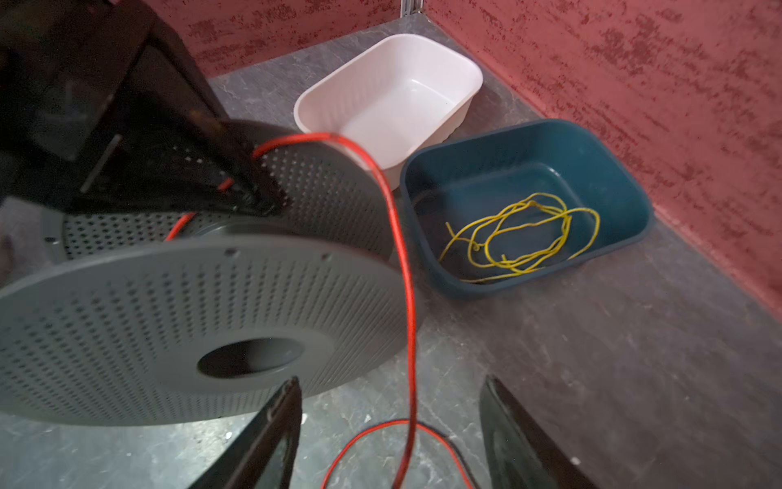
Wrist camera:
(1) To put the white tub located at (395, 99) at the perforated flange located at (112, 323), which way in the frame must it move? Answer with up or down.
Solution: down
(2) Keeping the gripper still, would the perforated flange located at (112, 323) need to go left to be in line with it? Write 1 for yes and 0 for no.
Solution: 0
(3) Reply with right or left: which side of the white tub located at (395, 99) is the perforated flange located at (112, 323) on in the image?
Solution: left
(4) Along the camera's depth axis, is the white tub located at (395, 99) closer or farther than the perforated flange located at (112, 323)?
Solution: farther
